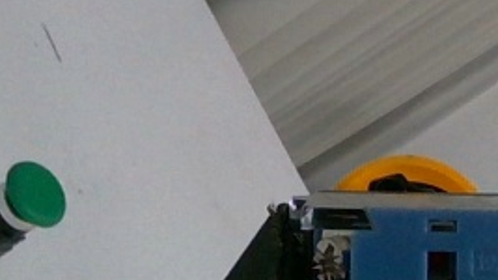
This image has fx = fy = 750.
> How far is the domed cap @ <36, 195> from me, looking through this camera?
15.1 in
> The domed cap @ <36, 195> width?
1.5 in
